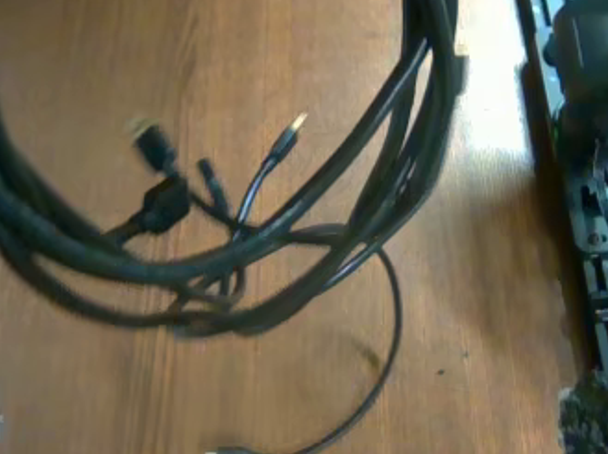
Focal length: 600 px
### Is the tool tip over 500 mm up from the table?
No

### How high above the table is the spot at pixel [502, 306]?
0 mm

